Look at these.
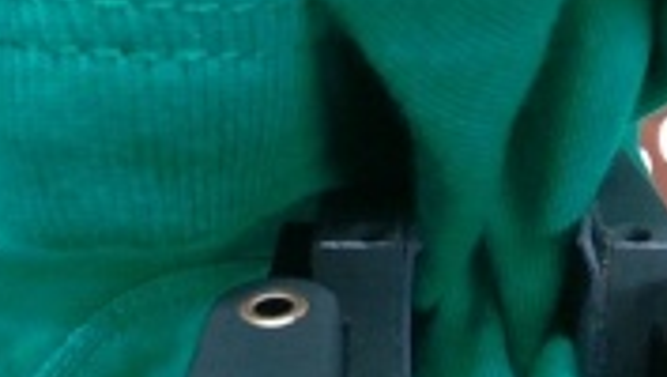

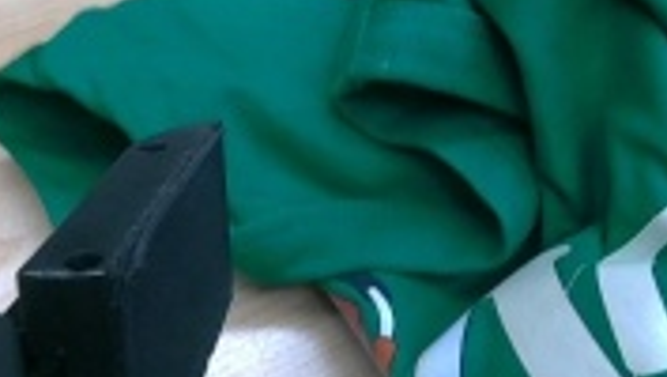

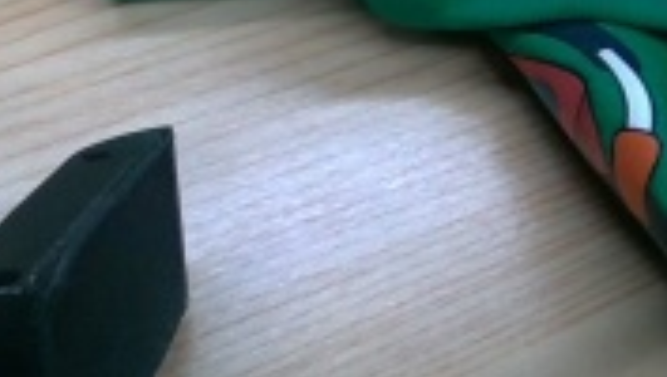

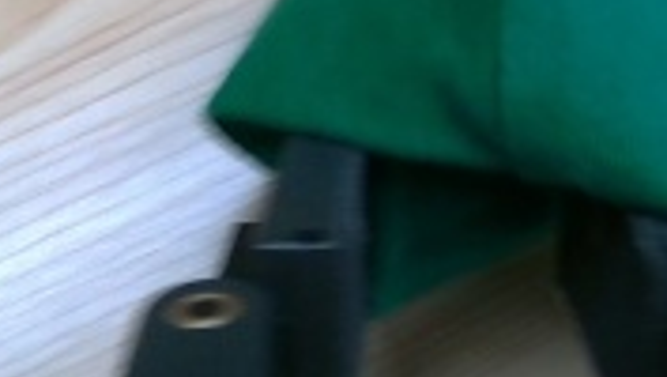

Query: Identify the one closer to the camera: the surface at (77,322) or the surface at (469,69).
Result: surface at (469,69)
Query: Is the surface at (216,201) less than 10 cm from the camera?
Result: No.
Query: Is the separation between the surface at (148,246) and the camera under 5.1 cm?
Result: No.
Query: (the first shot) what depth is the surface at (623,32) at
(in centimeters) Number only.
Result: 7.3
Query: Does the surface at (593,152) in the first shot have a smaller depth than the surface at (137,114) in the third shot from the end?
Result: Yes.
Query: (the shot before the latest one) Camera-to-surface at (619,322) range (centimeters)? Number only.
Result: 11.8
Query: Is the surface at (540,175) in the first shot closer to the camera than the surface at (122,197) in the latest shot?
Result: Yes.
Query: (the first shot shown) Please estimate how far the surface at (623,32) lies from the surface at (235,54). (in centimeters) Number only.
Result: 3.6
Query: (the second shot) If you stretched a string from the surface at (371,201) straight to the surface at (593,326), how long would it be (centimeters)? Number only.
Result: 7.0
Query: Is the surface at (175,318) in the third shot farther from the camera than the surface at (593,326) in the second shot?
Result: No.
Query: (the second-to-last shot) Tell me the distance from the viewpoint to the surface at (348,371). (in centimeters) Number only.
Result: 11.1
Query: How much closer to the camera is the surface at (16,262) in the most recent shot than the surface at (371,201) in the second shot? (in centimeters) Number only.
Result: 8.4
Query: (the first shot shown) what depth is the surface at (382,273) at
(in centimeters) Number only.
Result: 8.1
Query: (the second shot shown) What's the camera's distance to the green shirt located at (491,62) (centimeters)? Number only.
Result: 18.7
